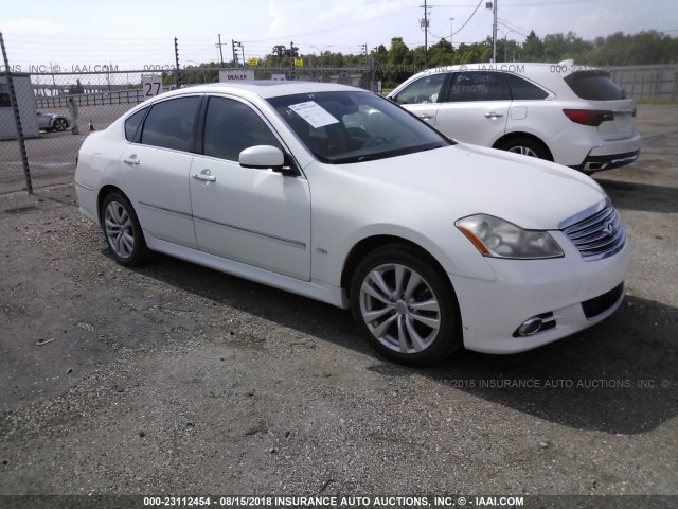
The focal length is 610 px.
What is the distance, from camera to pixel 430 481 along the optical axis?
8.80 ft

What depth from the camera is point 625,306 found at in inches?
173

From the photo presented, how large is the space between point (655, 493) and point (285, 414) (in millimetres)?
1757

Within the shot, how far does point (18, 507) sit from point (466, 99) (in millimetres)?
7097

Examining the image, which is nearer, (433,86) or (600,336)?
(600,336)

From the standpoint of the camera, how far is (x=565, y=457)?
2811 mm

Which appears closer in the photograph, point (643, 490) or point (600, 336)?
point (643, 490)

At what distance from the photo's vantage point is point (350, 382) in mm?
3541

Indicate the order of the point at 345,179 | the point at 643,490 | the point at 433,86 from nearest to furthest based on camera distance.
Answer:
the point at 643,490
the point at 345,179
the point at 433,86

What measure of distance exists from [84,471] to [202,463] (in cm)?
55

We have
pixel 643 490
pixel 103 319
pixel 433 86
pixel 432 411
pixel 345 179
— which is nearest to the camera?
pixel 643 490

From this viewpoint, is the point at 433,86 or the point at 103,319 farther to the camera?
the point at 433,86

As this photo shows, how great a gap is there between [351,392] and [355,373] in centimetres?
22

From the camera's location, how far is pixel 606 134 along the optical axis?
7.33 meters

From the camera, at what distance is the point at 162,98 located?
5.29 m

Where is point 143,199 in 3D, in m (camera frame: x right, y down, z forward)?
(-1.66, -0.46, 5.18)

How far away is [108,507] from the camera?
261 cm

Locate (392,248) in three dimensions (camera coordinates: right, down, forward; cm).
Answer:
(31, -3, 357)

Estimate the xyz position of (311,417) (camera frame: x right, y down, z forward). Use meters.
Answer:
(-0.14, 0.85, 3.20)

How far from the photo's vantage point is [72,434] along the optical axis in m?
3.14

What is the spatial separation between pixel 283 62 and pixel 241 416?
115 feet

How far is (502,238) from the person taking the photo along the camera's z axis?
3268 millimetres

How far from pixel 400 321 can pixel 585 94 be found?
5.17m
